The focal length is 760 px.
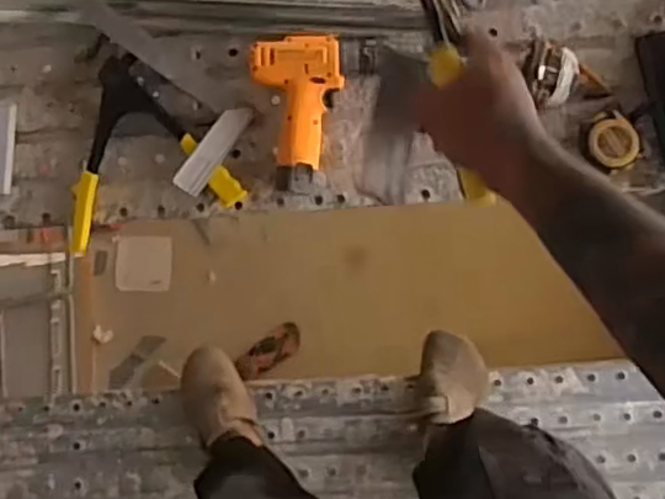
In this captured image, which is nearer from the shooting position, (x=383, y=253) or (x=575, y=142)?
(x=575, y=142)

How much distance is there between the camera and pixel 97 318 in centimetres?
262.6

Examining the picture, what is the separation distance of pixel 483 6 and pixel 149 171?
1.596 ft

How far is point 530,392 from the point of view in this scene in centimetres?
138.3

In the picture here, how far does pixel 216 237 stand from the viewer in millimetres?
2648

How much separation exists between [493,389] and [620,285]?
0.964 meters

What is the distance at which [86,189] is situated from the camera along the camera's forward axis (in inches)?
38.33

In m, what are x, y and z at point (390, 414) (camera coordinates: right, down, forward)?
(0.099, 0.279, 1.389)

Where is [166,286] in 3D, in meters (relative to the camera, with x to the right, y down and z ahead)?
(-0.576, 0.117, 2.655)

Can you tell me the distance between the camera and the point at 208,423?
136.5cm

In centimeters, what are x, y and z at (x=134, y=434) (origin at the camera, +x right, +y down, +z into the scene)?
(-35.8, 32.3, 142.0)

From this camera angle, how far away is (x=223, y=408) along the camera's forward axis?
1.365m

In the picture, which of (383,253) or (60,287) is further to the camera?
(383,253)

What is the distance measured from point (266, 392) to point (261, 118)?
2.044ft

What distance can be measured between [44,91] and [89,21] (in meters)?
0.112

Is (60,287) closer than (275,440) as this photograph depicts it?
No

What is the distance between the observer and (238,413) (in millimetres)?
1386

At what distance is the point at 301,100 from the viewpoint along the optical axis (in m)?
0.936

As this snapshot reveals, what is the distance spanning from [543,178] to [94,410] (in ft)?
3.772

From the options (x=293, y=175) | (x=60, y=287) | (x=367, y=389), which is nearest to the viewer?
(x=293, y=175)

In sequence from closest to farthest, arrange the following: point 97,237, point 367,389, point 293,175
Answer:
point 293,175 → point 367,389 → point 97,237

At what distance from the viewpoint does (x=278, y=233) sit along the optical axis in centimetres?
264.8

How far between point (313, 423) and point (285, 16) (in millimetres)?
759
